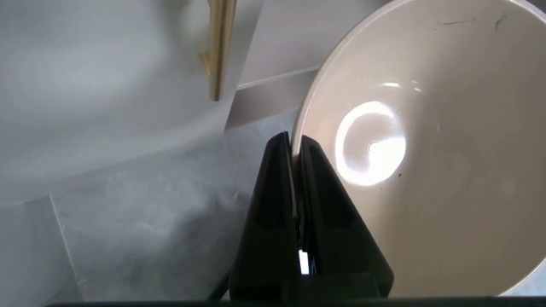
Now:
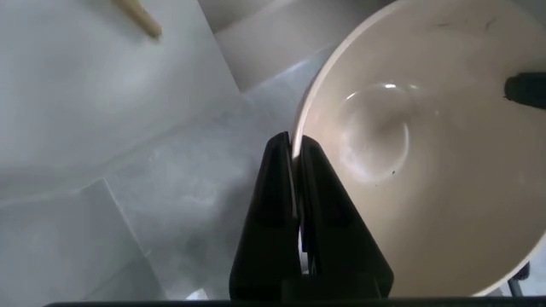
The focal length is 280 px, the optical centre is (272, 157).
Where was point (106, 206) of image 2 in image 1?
[47, 224]
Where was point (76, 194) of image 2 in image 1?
[18, 207]
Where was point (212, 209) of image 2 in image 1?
[164, 239]
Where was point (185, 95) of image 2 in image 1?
[183, 131]
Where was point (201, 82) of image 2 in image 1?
[202, 123]
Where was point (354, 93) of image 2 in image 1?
hidden
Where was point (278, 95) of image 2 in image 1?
[249, 138]
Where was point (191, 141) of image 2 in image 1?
[157, 168]
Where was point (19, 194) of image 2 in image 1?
out of view
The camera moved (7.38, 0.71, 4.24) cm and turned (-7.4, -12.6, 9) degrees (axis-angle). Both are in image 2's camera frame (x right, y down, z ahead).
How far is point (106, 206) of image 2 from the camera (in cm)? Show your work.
In image 1: (47, 224)
Lens distortion: small
With the camera's turn undone = (47, 224) rotated by (7.4, 12.6, -9) degrees = (146, 205)
Parallax in x = 146 − 106 = 40 px
Pixels from centre = 146 − 272 = -126 px
Depth = (focal length × move right − pixels from centre × move ahead) / parallax = (280 × 7.38 − (-126) × 4.24) / 40 = (2066.4 − (-534.24)) / 40 = 2600.64 / 40 = 65.0 cm
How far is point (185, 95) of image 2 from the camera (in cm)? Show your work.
In image 1: (183, 131)
Lens distortion: small
With the camera's turn undone = (183, 131) rotated by (7.4, 12.6, -9) degrees = (241, 105)
Parallax in x = 241 − 185 = 56 px
Pixels from centre = 241 − 272 = -31 px
Depth = (focal length × move right − pixels from centre × move ahead) / parallax = (280 × 7.38 − (-31) × 4.24) / 56 = (2066.4 − (-131.44)) / 56 = 2197.84 / 56 = 39.2 cm
